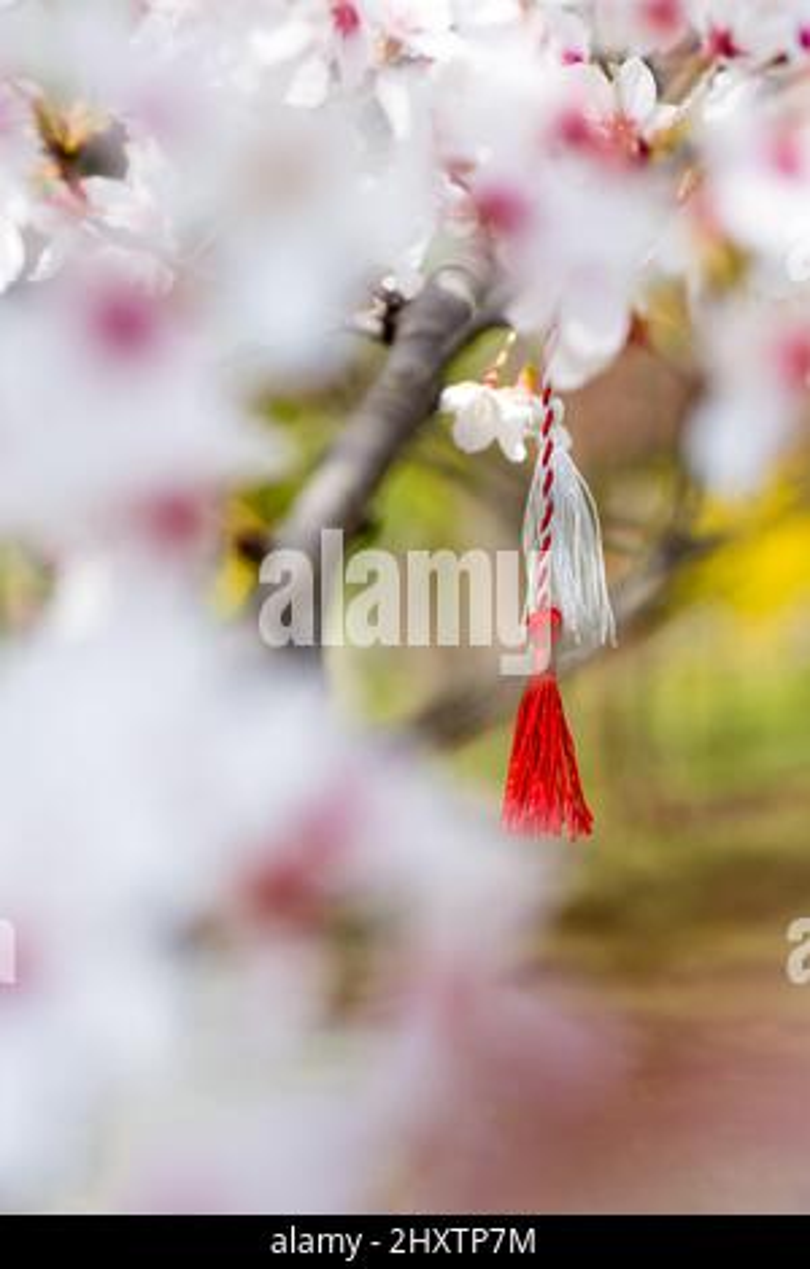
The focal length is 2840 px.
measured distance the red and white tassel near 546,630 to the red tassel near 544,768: 2.5 centimetres
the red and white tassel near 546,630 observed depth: 51.5 centimetres
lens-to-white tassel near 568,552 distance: 50.3 centimetres
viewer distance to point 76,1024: 32.0 centimetres
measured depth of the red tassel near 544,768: 51.5 centimetres
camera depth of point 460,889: 31.9 centimetres
